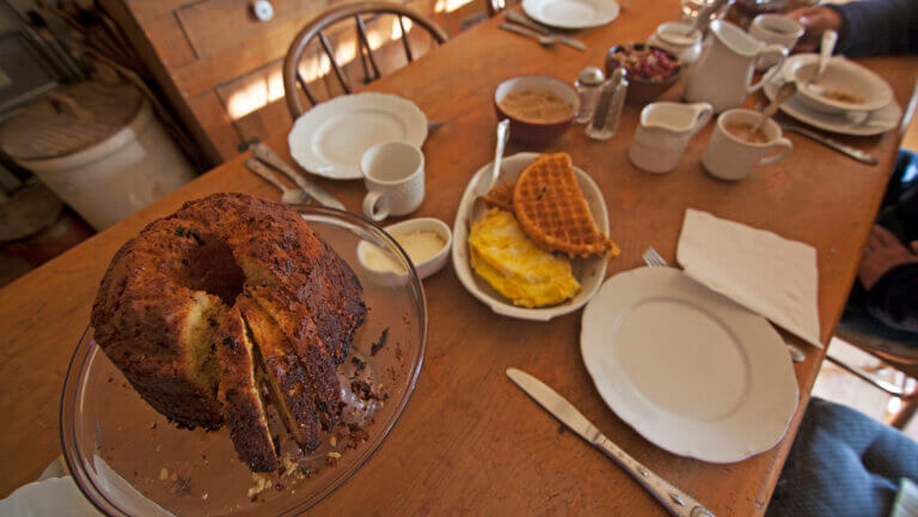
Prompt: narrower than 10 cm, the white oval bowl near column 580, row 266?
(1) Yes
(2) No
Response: (2)

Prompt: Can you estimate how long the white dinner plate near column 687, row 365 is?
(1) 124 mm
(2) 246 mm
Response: (2)

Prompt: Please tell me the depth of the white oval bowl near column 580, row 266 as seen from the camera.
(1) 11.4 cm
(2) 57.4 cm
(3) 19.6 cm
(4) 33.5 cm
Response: (2)

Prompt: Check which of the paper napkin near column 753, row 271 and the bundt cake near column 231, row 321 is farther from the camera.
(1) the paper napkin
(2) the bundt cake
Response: (1)

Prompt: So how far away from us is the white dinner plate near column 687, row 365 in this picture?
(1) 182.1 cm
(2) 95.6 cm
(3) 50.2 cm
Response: (3)

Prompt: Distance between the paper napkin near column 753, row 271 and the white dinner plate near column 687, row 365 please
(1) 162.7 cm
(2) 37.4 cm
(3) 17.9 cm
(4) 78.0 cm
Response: (3)

